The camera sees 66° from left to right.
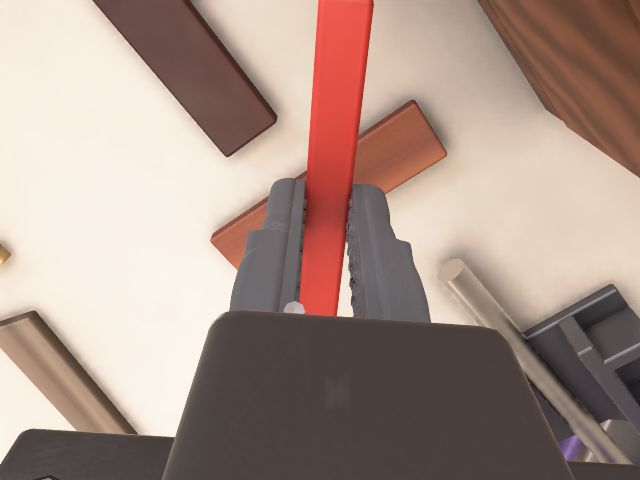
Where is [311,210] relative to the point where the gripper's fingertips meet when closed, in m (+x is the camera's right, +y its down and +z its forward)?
(-0.005, 0.003, -0.007)

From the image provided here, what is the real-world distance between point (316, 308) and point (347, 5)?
0.102 metres

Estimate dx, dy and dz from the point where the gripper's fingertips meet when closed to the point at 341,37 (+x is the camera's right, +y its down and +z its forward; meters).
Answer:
(0.004, -0.043, -0.033)

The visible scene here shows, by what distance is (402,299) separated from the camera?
0.108 metres

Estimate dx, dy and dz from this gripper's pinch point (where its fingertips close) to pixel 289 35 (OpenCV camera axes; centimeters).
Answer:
(-1.7, -8.8, 7.2)

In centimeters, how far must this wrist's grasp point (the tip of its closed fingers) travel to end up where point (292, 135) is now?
10.8

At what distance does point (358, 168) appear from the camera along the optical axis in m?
0.264

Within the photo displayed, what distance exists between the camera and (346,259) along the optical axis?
0.305 meters

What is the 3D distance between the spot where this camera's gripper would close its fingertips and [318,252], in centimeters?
1.7

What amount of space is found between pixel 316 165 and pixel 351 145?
13 mm

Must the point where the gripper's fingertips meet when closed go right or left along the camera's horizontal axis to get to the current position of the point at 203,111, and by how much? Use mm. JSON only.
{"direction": "left", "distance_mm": 62}

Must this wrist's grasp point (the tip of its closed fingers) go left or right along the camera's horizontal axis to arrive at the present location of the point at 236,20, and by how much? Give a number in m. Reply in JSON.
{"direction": "left", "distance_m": 0.043}

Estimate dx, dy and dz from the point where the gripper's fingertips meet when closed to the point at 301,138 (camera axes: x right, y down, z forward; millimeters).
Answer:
(-12, -43, 98)

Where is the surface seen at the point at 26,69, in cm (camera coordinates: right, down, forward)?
(-14.9, -8.7, 24.9)

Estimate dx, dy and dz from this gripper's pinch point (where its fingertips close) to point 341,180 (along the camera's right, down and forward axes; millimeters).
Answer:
(5, -6, -12)

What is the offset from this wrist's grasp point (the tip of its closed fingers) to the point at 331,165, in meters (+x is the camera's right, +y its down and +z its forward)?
(0.001, -0.011, -0.014)

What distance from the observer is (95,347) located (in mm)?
343

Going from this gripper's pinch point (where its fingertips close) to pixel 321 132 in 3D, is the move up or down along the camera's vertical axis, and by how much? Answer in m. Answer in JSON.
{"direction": "up", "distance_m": 0.020}

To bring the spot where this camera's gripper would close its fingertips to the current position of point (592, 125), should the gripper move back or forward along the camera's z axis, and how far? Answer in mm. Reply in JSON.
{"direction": "forward", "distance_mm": 25}
